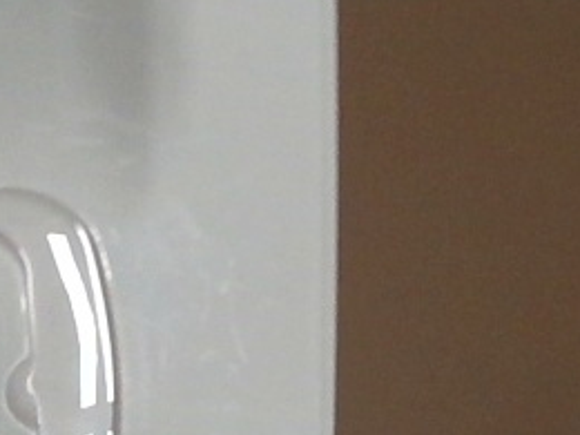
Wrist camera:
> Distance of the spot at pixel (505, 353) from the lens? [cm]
48 cm
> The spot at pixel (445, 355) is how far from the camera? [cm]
47 cm
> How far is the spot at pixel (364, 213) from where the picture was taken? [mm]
434 mm
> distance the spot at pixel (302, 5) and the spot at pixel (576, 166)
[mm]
255 mm
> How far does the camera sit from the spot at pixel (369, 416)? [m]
0.46 m
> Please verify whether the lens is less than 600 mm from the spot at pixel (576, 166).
yes
